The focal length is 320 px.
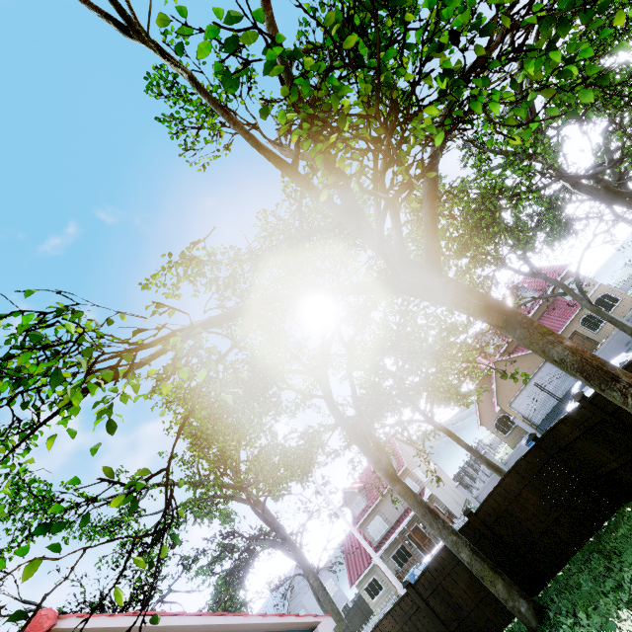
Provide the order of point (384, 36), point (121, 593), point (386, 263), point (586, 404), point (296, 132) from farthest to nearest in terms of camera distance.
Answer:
1. point (586, 404)
2. point (384, 36)
3. point (386, 263)
4. point (296, 132)
5. point (121, 593)

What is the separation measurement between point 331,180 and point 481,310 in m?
3.34

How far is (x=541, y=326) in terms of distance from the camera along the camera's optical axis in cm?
485

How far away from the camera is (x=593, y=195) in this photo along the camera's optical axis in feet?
39.1

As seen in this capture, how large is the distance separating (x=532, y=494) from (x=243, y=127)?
13.0 m

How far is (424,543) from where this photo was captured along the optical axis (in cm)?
2709

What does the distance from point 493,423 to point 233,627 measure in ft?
109

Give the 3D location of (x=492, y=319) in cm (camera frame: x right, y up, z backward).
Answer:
(287, -6, -515)

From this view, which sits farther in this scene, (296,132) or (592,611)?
(592,611)

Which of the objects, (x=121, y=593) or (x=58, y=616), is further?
(x=58, y=616)

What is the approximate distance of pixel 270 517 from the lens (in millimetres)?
28375

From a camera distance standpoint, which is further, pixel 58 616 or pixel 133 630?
pixel 133 630

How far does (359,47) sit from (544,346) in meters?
4.64

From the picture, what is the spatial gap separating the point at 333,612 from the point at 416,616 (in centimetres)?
1865

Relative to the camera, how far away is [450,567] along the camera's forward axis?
34.4ft

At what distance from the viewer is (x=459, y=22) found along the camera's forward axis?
2.32 metres

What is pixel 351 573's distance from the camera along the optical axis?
106 ft

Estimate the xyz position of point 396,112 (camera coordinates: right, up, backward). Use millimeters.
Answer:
(742, 1880, -2914)

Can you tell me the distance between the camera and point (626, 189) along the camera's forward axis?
11641mm

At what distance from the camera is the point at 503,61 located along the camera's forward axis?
20.6 feet

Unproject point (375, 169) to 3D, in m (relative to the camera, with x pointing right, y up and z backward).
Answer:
(0.81, 1.99, -4.30)

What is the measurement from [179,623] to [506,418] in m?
34.5

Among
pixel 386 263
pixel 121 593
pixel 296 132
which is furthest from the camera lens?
pixel 386 263
